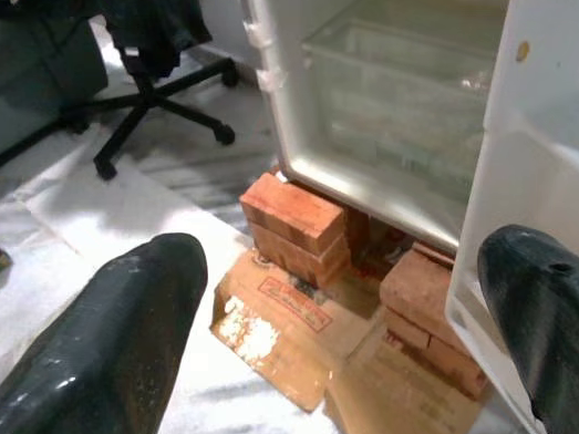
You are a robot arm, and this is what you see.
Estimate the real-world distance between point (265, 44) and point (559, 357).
approximately 66.5 centimetres
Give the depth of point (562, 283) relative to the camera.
approximately 6.8 centimetres
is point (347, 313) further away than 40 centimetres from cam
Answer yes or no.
yes
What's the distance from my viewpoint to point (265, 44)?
approximately 66.9 centimetres
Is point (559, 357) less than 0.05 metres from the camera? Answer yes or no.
no
